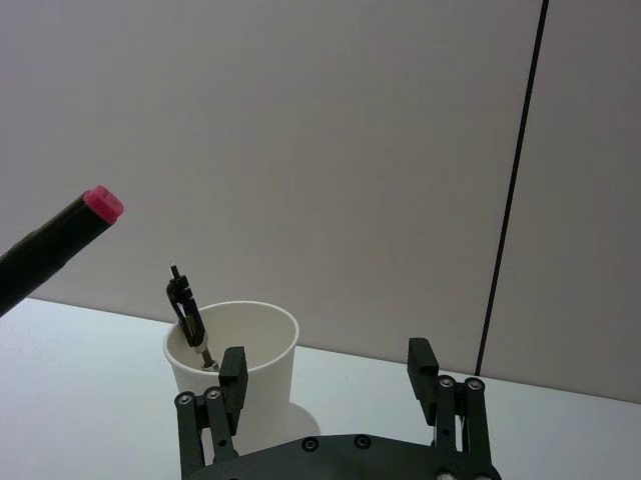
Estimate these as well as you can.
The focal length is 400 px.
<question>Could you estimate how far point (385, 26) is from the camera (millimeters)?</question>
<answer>315 mm from the camera.</answer>
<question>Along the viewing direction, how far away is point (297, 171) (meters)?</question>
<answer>That's 0.379 m.</answer>
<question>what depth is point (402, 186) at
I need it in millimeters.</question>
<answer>I'd estimate 357 mm.</answer>
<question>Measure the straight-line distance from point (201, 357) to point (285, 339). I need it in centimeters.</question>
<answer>The distance is about 6.3 cm.</answer>
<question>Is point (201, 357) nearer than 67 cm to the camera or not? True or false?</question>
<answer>True</answer>
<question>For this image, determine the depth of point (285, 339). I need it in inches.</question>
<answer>Estimated at 11.3 in.</answer>
